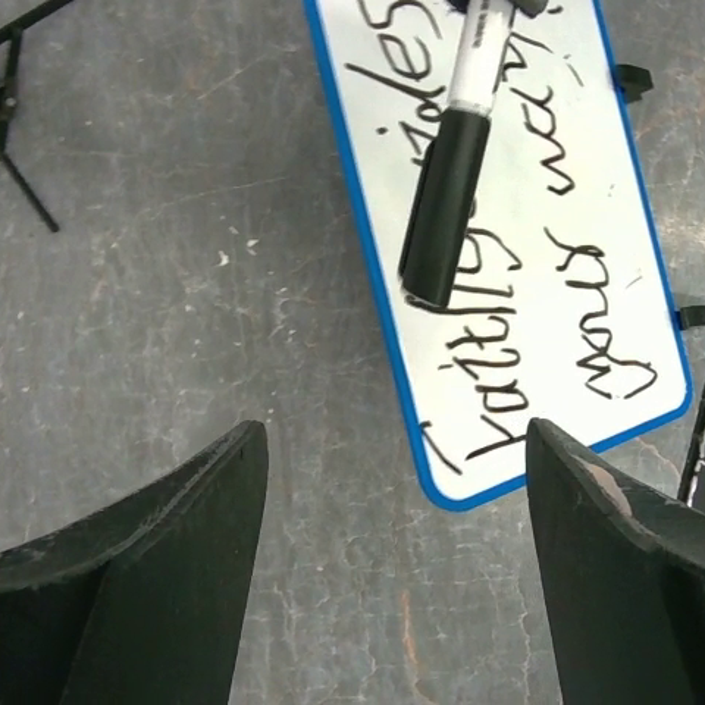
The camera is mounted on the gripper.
nearest to tool tip (the marker at (x=458, y=146) vs the board at (x=550, y=344)): The marker.
